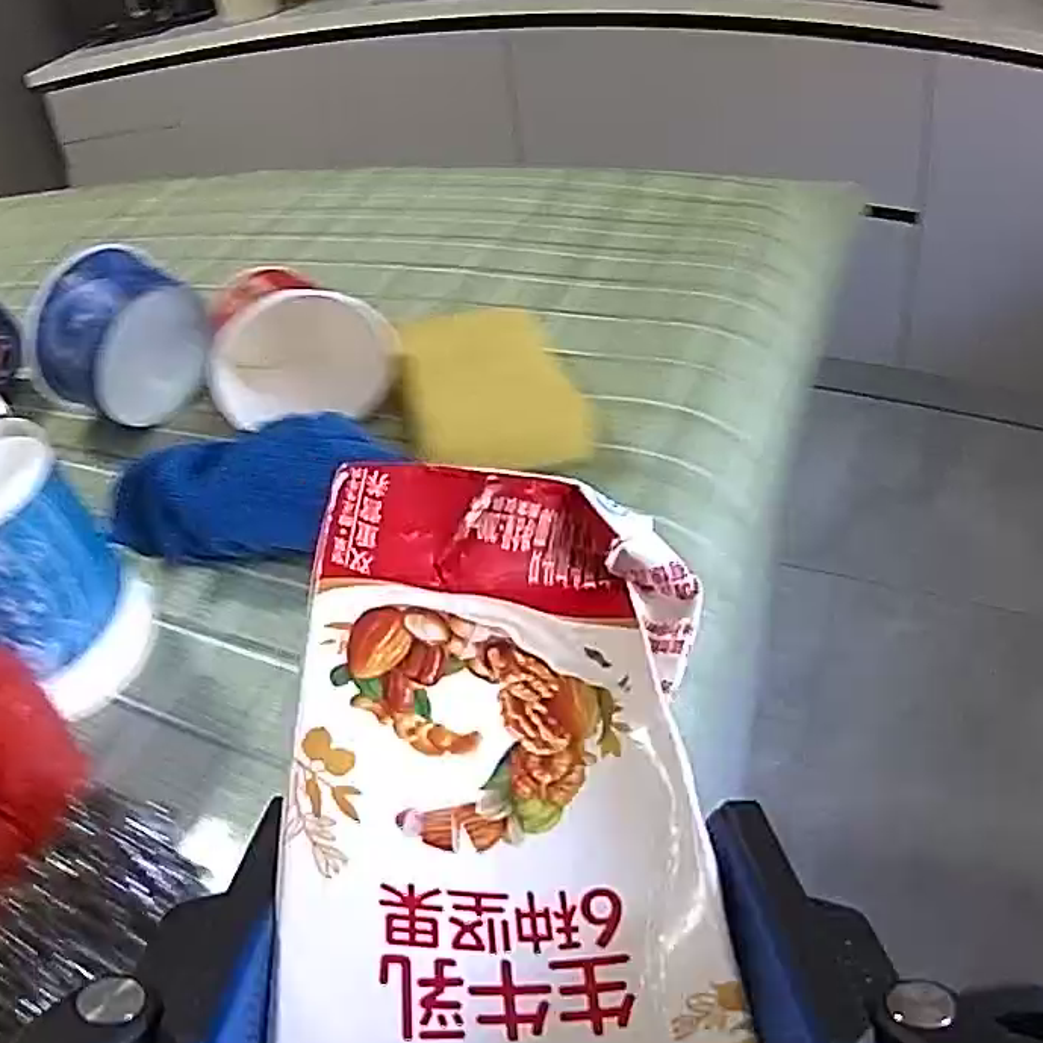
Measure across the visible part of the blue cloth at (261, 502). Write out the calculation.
Physical size ≈ 4.9 cm
Endpoints: (241, 428), (278, 561)
Size in pixels = √((278 − 241)² + (561 − 428)²) = 138 px
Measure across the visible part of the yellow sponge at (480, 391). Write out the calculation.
Physical size ≈ 6.3 cm
Endpoints: (405, 401), (569, 381)
Size in pixels = √((569 − 405)² + (401 − 381)²) = 165 px
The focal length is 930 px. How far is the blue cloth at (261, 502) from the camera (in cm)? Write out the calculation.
Depth = focal length × physical size / size in pixels = 930 × 4.9 / 138 = 33.0 cm
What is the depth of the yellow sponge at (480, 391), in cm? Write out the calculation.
Depth = focal length × physical size / size in pixels = 930 × 6.3 / 165 = 35.5 cm
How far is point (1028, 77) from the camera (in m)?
1.186
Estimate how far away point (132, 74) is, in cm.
182.6
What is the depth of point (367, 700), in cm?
11.5
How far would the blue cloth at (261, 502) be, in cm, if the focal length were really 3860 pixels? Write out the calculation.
Depth = focal length × physical size / size in pixels = 3860 × 4.9 / 138 = 137.1 cm
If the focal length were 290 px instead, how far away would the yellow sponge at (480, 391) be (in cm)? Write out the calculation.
Depth = focal length × physical size / size in pixels = 290 × 6.3 / 165 = 11.1 cm
